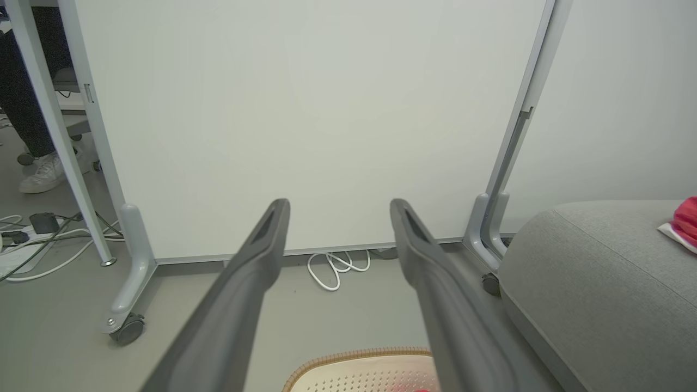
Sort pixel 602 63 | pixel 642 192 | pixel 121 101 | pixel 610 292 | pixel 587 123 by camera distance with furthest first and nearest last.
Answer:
1. pixel 642 192
2. pixel 587 123
3. pixel 602 63
4. pixel 121 101
5. pixel 610 292

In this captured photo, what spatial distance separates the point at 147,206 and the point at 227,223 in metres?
0.182

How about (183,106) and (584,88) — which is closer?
(183,106)

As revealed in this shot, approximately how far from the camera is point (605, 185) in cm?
91.1

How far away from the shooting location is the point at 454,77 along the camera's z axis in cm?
62.5

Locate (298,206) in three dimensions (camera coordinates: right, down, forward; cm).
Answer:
(-12.7, 4.8, 69.6)

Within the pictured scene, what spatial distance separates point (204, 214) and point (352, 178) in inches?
14.87

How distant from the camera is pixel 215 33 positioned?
0.495 meters

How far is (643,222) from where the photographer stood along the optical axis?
0.458 metres

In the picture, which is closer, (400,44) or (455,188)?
(400,44)

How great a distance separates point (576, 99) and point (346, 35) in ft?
2.221

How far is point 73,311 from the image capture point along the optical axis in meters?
0.608

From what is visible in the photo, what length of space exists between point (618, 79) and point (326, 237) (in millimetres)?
954

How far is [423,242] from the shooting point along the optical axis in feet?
0.260

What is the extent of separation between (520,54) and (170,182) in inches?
34.83

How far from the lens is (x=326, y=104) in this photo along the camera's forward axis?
0.596 m

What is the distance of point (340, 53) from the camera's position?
0.555 m

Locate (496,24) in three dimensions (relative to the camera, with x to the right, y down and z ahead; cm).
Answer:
(34.1, -37.3, 59.0)

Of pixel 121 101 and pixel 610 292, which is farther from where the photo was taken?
pixel 121 101

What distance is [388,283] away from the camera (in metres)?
0.774

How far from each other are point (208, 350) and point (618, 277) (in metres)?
0.582

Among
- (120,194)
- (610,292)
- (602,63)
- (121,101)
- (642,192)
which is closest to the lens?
(610,292)

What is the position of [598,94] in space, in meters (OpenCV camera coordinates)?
(0.724, -0.271, 0.731)
